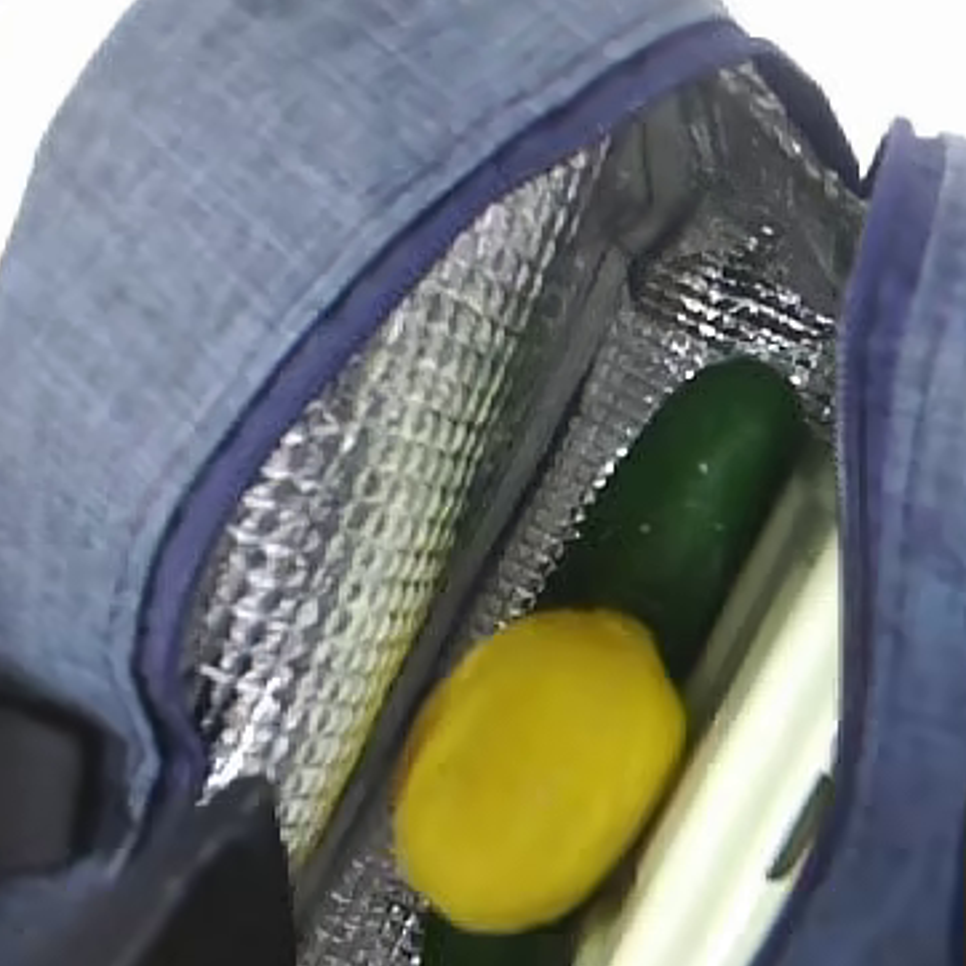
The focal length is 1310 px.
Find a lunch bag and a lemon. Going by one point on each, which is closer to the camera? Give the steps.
Lunch bag: pixel (364, 268), depth: about 12.5 cm
Lemon: pixel (543, 753), depth: about 22.8 cm
Comparison: 12.5 < 22.8
Closer: lunch bag
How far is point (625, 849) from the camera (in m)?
0.24
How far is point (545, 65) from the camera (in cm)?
13.5
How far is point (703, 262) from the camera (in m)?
0.29
